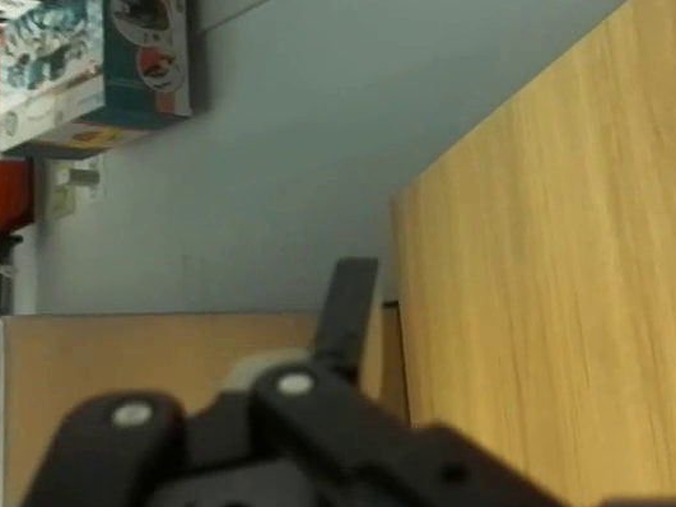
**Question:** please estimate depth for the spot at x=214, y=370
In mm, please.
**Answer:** 441 mm

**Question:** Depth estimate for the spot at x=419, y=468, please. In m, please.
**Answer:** 0.094 m

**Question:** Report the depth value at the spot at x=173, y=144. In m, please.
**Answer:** 1.372 m

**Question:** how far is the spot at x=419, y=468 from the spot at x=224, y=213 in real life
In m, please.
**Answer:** 1.201 m

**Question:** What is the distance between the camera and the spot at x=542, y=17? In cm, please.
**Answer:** 92.1 cm

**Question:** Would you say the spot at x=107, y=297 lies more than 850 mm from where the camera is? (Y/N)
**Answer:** Y

